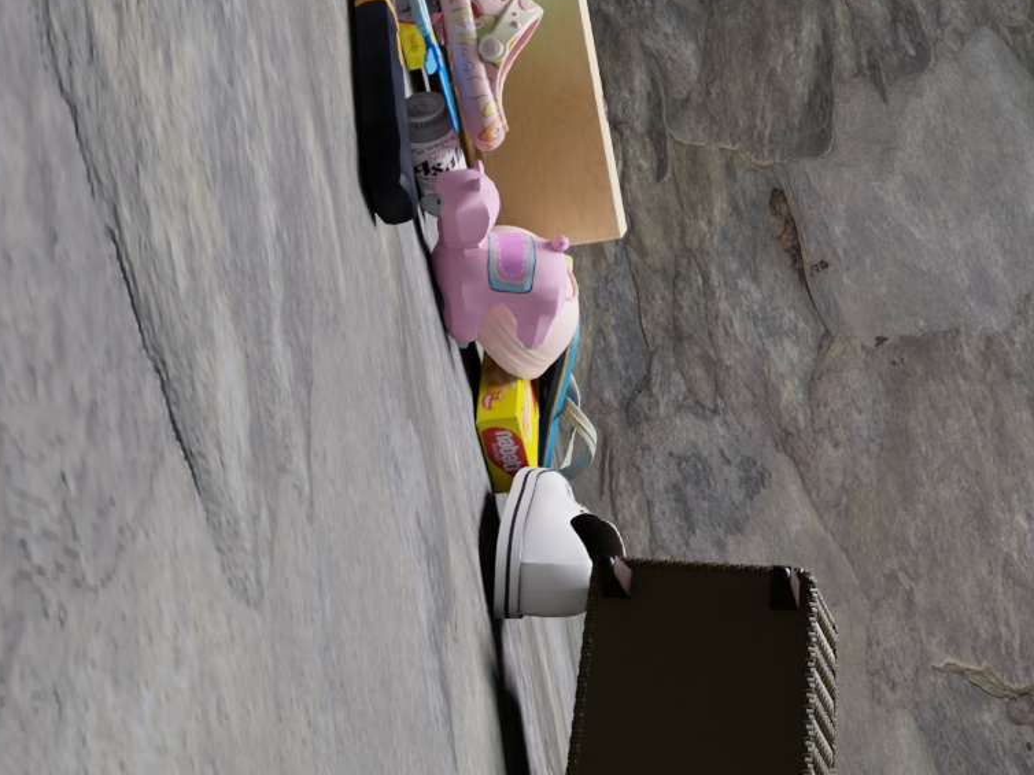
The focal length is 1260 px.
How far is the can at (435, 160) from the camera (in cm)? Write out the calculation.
Edge pixels: (418, 91), (437, 215)
True span parallel to the image plane ≈ 10.3 cm
Span in the image = √((437 - 418)² + (215 - 91)²) = 125 px
Depth = focal length × true span / span in the image = 1260 × 10.3 / 125 = 103.8 cm
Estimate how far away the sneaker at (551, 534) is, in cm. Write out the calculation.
Edge pixels: (555, 469), (555, 618)
True span parallel to the image plane ≈ 12.4 cm
Span in the image = 618 - 469 = 149 px
Depth = focal length × true span / span in the image = 1260 × 12.4 / 149 = 104.9 cm
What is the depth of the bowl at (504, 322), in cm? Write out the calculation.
Edge pixels: (539, 237), (518, 378)
True span parallel to the image plane ≈ 13.2 cm
Span in the image = √((539 - 518)² + (378 - 237)²) = 143 px
Depth = focal length × true span / span in the image = 1260 × 13.2 / 143 = 116.3 cm
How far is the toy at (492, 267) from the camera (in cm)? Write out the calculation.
Edge pixels: (473, 167), (473, 342)
True span parallel to the image plane ≈ 14.4 cm
Span in the image = 342 - 167 = 175 px
Depth = focal length × true span / span in the image = 1260 × 14.4 / 175 = 103.7 cm
